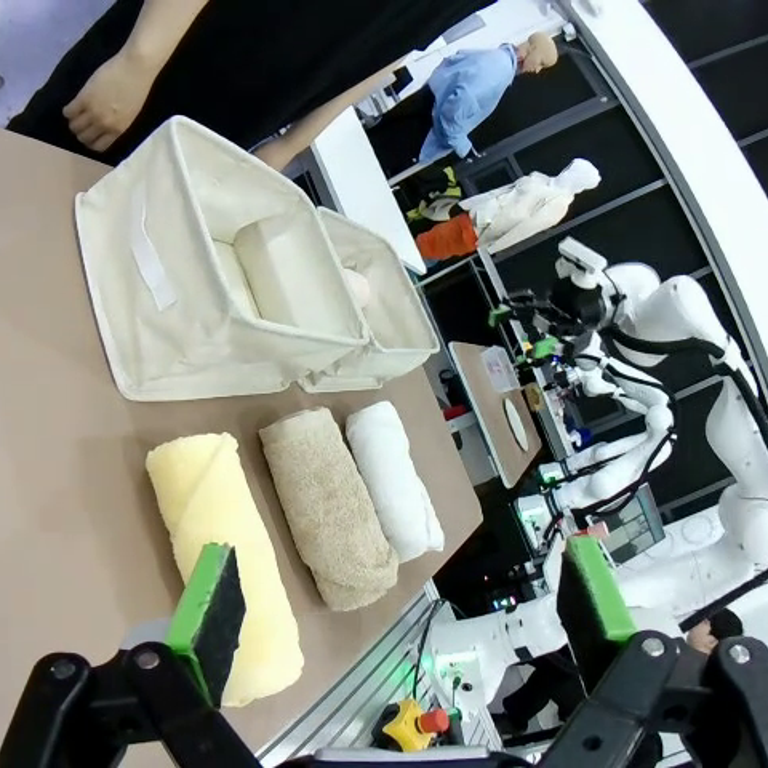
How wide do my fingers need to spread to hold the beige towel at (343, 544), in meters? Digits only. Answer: 0.088
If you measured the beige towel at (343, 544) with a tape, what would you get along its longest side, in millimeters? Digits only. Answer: 205
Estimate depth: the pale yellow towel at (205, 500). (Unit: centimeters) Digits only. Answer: 41.7
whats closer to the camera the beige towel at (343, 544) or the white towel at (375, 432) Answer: beige towel
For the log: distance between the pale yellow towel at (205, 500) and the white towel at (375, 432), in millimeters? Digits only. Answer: 380
